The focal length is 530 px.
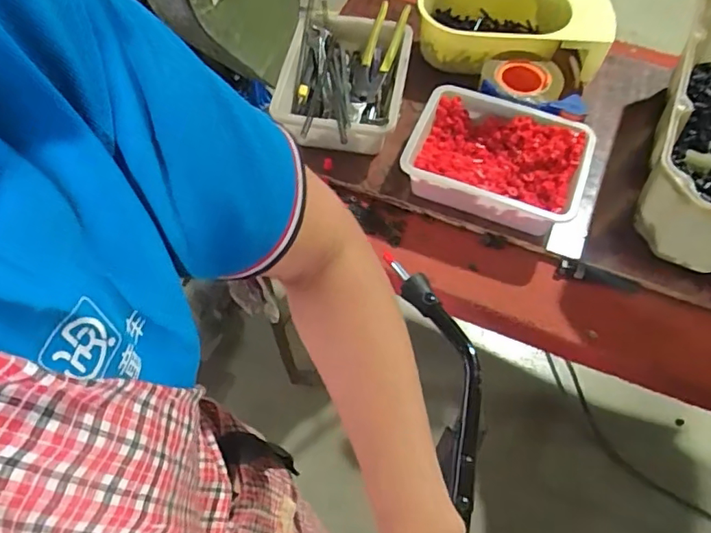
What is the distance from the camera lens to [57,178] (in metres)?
0.176

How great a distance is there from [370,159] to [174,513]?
0.622 meters

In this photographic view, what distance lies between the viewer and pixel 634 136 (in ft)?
2.941

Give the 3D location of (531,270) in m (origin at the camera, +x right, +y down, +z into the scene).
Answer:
(0.237, 0.006, 0.720)

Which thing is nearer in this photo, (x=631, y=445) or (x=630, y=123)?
(x=630, y=123)

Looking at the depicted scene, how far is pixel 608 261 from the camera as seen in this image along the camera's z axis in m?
0.745

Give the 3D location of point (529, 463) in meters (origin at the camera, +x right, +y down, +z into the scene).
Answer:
(0.439, 0.497, 1.335)

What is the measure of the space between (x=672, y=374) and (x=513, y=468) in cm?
78.7

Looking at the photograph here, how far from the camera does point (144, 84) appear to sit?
203mm

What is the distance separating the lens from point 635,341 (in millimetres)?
662

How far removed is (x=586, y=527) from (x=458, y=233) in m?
0.963

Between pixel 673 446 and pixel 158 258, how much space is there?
1576 millimetres

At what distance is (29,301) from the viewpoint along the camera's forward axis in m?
0.169

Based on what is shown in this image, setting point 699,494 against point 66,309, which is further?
point 699,494

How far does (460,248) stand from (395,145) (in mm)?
190

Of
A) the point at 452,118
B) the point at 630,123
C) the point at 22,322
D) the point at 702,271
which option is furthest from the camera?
the point at 630,123

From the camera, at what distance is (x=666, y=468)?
4.685 feet

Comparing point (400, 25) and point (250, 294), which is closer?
point (400, 25)

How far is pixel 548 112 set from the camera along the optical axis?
76.2 cm

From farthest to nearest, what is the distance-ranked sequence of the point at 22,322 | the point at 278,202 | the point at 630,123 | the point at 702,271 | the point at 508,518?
the point at 508,518 > the point at 630,123 > the point at 702,271 > the point at 278,202 > the point at 22,322

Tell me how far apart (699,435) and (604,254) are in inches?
37.19

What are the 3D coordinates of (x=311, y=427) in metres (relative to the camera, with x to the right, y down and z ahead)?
(-0.115, 0.418, 1.368)

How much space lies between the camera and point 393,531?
1.080ft
